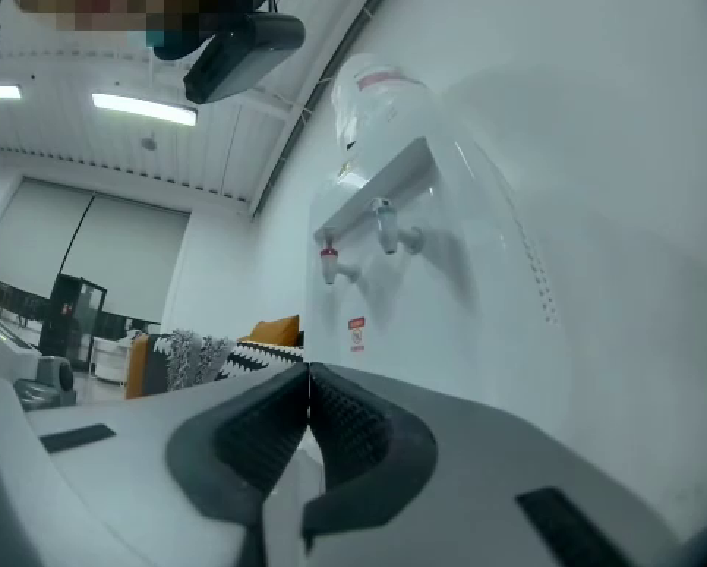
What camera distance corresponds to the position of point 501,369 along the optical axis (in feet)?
0.444

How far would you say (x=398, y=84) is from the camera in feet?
1.188

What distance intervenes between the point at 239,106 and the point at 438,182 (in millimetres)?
2577

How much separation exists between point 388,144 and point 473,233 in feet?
0.531

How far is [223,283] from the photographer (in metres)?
2.605

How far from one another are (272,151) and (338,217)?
243.0cm

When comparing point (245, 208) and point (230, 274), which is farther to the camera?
point (245, 208)

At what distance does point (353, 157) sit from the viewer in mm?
305

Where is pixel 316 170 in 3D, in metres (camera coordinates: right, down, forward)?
(-0.240, -0.785, 1.404)

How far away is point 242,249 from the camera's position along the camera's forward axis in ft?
9.426

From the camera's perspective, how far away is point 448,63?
516 mm

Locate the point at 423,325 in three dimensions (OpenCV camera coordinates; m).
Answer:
(0.069, 0.042, 0.218)

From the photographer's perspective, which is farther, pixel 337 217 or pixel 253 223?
pixel 253 223

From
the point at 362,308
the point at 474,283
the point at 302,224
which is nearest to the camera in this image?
the point at 474,283

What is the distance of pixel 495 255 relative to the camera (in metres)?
0.146

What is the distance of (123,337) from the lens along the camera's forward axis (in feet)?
6.288

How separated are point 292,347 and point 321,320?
40.9 centimetres

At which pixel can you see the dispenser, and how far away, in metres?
[480, 214], 0.156 metres
